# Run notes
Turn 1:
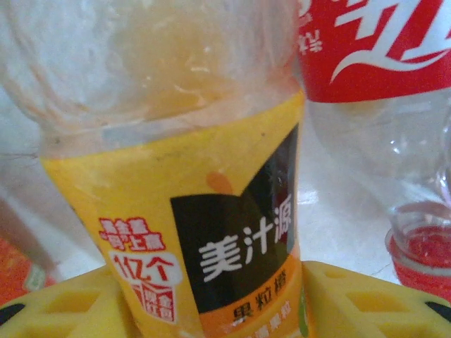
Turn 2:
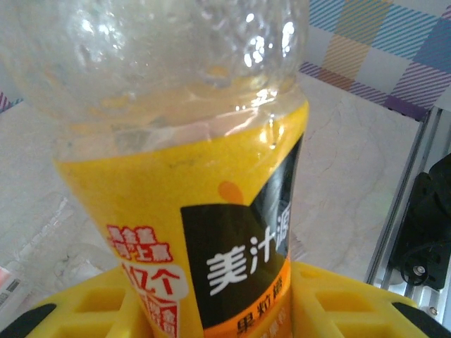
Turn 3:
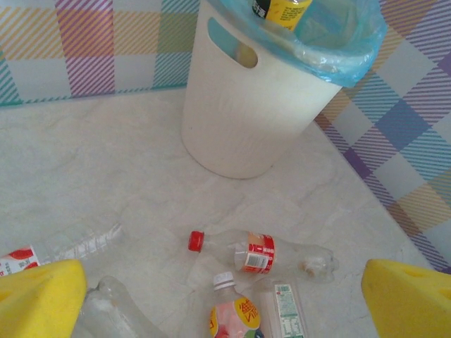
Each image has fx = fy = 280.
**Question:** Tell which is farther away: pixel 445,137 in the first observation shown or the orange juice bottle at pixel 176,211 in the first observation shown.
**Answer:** pixel 445,137 in the first observation shown

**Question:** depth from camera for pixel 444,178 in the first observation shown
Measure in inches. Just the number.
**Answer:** 5.1

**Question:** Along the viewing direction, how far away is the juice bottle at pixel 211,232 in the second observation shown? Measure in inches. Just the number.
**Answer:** 2.1

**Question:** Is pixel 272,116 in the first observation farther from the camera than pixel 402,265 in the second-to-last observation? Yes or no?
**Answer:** No.

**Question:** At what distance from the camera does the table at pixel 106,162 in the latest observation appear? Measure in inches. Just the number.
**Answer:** 19.4

